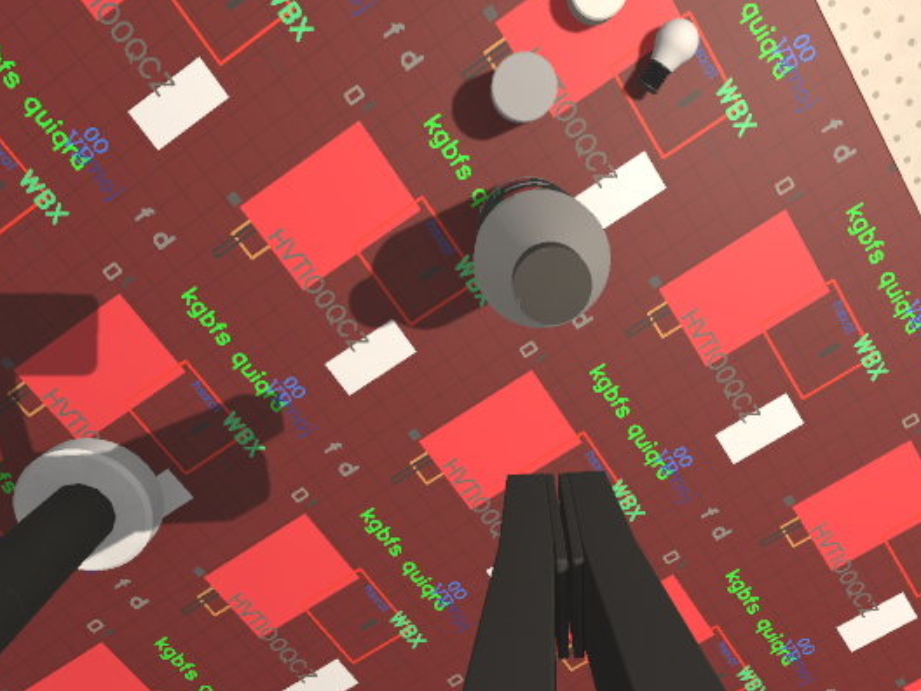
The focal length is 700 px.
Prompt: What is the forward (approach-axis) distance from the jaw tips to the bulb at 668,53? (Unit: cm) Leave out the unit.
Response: 26.7

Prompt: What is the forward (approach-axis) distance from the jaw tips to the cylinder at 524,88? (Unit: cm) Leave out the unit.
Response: 24.1

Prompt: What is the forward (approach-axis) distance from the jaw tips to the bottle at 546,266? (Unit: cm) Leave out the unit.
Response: 10.9

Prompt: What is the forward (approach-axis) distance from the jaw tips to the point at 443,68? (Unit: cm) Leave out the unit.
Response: 28.6

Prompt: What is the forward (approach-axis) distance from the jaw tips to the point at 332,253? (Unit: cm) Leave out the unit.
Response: 28.2

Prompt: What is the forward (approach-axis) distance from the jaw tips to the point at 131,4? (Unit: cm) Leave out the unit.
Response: 28.5

